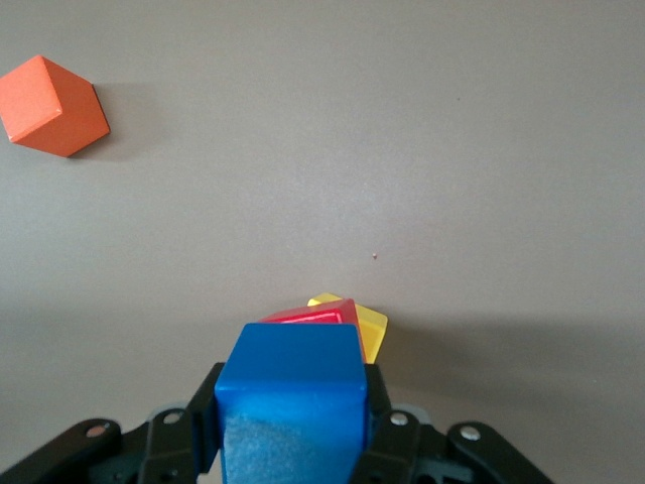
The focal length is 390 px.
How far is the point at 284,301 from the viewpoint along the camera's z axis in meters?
0.29

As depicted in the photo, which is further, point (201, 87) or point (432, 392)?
point (201, 87)

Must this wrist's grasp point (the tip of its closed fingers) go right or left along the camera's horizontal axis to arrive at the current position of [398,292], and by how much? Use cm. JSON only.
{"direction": "right", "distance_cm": 6.3}

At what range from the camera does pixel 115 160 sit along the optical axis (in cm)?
32.6

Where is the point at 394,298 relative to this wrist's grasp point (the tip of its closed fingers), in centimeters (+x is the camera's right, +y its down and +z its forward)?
(6.0, -2.0, 11.5)

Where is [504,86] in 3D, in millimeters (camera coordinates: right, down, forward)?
(125, -110, 269)

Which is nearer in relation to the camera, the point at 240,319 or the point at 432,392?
the point at 432,392

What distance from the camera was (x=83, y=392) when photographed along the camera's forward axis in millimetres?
326

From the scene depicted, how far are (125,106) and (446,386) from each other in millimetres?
337

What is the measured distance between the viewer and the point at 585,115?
0.26m

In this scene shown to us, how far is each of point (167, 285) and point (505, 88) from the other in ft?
0.96

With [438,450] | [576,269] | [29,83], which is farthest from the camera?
[29,83]

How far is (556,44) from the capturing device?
0.866ft

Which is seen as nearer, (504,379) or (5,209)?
(504,379)

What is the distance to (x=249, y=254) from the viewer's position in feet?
0.99

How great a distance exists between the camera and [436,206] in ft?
0.90

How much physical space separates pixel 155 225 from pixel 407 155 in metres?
0.21

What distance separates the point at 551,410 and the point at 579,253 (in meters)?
0.11

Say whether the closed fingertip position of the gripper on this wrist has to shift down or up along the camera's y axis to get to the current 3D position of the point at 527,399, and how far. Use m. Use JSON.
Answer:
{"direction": "down", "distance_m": 0.046}

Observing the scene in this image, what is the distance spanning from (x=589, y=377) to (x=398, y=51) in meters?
0.26

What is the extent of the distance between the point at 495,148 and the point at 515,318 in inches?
4.62

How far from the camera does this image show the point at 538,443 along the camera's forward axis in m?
0.26

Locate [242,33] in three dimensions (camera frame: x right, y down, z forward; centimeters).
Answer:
(-6.6, -16.6, 30.7)

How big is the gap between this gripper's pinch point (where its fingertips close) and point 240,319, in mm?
147

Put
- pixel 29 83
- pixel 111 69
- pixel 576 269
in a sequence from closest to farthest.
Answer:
pixel 576 269 → pixel 29 83 → pixel 111 69

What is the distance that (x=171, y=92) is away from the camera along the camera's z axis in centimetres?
31.8

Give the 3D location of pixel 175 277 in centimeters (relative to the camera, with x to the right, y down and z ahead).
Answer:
(-12.0, 2.7, 31.2)
